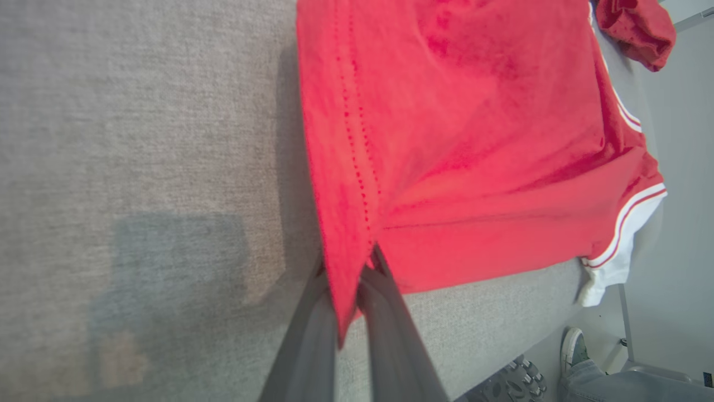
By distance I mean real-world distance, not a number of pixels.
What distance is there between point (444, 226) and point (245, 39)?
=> 12.6 centimetres.
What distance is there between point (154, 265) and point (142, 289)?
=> 0.8 centimetres.
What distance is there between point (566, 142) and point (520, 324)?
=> 14.1 centimetres.
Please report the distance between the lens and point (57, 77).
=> 7.7 centimetres.
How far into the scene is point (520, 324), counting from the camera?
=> 19.9 centimetres.
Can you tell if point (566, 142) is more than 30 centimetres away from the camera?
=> No.
